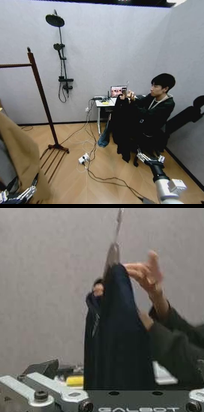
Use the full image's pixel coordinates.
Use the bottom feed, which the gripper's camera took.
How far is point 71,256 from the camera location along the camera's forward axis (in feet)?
5.74

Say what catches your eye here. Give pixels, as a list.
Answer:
- garment (116, 336)

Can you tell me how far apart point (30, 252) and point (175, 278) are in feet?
2.94

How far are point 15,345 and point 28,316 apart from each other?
17.8cm

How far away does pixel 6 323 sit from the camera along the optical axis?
1.70m

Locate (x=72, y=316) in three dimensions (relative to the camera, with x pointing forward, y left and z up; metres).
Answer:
(1.742, 0.173, -0.041)

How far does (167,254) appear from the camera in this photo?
5.945ft

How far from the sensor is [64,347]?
173.3cm

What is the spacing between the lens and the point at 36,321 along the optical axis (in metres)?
1.72

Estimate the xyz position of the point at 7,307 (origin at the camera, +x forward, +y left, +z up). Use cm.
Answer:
(170.4, 53.8, 1.6)

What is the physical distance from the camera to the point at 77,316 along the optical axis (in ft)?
5.72

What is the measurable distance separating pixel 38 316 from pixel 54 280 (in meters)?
0.23

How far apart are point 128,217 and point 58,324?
2.498 feet

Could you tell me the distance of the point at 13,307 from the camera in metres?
1.71

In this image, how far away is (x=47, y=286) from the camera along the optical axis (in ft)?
5.68
